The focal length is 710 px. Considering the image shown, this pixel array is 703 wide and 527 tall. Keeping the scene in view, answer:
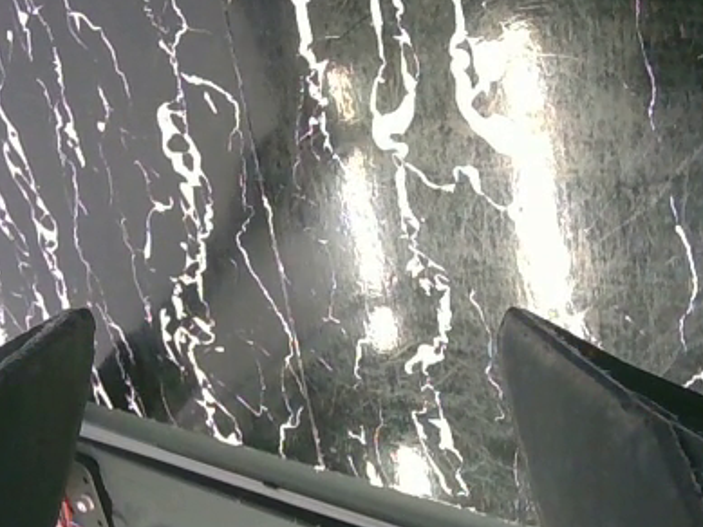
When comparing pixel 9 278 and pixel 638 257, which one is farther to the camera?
pixel 9 278

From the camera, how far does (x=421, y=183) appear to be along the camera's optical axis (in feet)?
0.923

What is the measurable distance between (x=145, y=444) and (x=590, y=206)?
360 mm

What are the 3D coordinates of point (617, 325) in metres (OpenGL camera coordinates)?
(0.094, -0.022, -0.258)

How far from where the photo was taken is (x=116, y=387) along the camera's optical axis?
478 millimetres

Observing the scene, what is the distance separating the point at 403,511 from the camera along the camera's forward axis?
14.16 inches

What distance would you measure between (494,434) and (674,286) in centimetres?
10.4

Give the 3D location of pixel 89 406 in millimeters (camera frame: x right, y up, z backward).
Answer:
(-193, -106, -513)

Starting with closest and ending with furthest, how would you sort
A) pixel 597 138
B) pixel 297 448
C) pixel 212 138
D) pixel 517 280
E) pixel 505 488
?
pixel 597 138 → pixel 517 280 → pixel 505 488 → pixel 212 138 → pixel 297 448

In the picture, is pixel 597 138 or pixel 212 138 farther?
pixel 212 138

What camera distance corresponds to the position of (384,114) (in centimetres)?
27.9

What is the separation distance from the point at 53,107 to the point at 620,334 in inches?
13.00

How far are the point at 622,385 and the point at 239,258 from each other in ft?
0.899

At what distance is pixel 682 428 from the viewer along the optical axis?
88mm

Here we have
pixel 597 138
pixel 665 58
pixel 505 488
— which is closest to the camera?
pixel 665 58

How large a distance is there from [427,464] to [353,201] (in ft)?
0.424

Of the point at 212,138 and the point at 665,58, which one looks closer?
the point at 665,58

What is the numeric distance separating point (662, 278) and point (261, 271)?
18.6cm

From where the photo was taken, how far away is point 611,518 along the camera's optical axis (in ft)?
0.334

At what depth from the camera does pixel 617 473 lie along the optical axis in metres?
0.099

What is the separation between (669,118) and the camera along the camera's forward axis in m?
0.222

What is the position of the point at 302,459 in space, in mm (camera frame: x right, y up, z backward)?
(-27, -106, -389)

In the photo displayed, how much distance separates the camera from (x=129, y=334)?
44.5 centimetres
